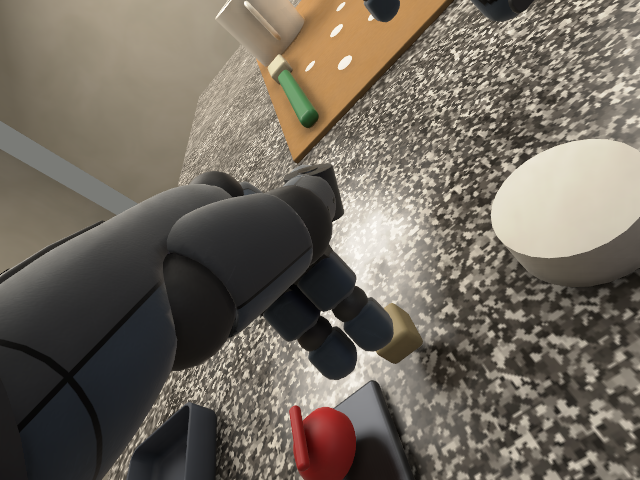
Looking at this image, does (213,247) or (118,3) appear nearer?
(213,247)

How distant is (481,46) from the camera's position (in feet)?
1.116

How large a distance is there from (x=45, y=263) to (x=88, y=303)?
0.014m

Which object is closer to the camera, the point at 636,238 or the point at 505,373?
the point at 636,238

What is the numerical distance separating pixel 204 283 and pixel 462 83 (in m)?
0.330

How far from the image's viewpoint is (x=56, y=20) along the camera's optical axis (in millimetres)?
2130

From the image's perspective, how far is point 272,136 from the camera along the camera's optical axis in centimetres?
63.8

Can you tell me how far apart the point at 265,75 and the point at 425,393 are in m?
0.863

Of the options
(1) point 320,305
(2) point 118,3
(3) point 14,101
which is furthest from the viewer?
(3) point 14,101

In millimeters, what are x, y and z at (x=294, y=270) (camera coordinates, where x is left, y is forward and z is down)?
(6, 90, 7)

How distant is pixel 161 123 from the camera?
2538mm

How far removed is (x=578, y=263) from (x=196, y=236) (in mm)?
161

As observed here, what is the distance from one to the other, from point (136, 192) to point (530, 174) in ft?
9.715

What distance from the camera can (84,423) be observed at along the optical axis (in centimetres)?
4.8

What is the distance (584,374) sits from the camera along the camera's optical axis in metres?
0.159

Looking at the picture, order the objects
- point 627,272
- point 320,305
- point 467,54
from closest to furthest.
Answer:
point 320,305
point 627,272
point 467,54

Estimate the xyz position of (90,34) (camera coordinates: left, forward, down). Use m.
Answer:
(1.320, 2.196, -1.182)

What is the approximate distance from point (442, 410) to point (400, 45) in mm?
403

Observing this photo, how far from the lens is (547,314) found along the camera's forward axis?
0.182 m

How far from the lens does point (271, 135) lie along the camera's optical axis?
0.645 metres

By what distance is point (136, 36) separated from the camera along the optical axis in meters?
2.245

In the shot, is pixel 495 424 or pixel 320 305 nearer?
pixel 320 305

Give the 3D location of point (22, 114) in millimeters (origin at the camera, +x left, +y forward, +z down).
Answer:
(1831, 2350, -772)
